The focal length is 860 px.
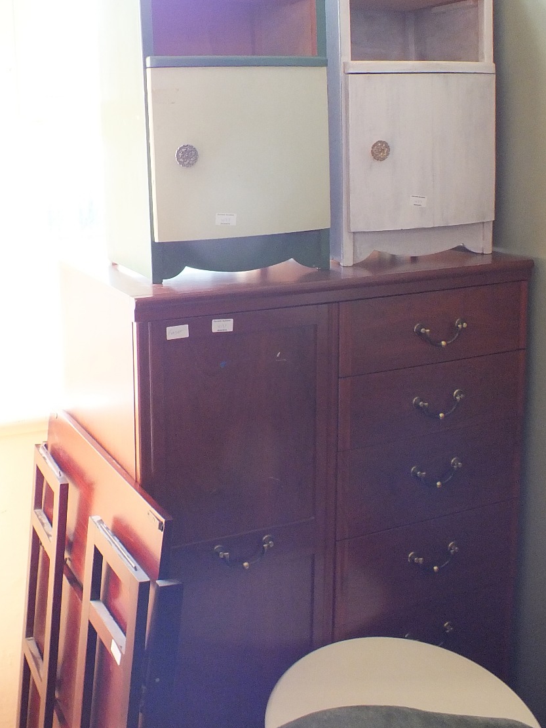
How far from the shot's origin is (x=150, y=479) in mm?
1400

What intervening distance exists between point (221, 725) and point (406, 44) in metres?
1.45

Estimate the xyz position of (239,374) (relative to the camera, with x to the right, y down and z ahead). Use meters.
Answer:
(-0.06, 0.02, 1.45)

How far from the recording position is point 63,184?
6.02 feet

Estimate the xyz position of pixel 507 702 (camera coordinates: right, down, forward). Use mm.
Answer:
(385, 557, 1414)

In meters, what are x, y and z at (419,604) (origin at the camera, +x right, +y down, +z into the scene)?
(0.29, 0.48, 1.73)

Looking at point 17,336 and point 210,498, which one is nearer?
point 210,498

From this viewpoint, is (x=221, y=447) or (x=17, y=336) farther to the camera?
(x=17, y=336)

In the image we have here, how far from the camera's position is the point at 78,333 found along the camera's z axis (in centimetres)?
168

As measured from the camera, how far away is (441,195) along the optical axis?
5.52 feet

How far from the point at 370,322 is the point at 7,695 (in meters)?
1.19

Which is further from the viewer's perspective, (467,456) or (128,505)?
(467,456)

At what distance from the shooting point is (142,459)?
1.39 metres

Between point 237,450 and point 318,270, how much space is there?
0.38m

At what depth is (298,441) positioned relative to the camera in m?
1.53

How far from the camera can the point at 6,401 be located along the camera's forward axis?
1862 millimetres

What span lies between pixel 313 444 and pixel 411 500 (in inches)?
10.3

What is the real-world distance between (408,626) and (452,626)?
0.12 meters

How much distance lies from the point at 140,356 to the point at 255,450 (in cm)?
27

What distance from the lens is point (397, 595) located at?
1.70 meters

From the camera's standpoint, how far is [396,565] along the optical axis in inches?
66.2
